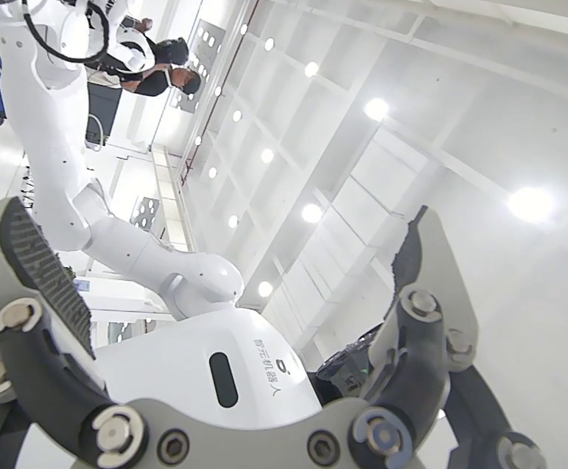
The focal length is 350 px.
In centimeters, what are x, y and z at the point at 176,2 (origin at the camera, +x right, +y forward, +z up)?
(-211.0, 637.5, 459.4)

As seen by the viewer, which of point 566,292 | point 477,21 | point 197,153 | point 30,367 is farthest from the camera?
point 197,153

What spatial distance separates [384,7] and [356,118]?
156.9 cm

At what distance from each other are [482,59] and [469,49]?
0.744ft

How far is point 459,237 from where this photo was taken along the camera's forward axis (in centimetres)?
377.1

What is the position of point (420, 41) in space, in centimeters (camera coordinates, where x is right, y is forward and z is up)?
(168.0, 423.9, 235.5)

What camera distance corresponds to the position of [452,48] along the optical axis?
4001 mm

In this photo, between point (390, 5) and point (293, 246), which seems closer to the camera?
point (390, 5)

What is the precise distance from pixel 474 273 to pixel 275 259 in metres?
3.070

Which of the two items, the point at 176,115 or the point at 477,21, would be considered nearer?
the point at 477,21

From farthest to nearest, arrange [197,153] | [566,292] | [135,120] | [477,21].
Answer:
[197,153]
[135,120]
[477,21]
[566,292]

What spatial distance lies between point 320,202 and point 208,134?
3612mm

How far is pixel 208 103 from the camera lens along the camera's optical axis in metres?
7.526

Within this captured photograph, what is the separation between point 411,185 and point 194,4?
5.769 metres

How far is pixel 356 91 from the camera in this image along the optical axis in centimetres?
480.6

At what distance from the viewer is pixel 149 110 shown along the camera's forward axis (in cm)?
673.2

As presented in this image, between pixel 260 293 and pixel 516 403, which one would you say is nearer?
pixel 516 403

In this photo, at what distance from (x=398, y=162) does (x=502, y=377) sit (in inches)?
94.29

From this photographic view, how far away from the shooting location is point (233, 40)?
726.6 centimetres

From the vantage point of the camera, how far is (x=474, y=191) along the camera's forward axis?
12.093ft

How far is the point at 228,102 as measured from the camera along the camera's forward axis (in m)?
7.470

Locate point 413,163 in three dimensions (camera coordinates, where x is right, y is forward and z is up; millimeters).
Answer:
(1497, 4163, 824)

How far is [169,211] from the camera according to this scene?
7.558 metres
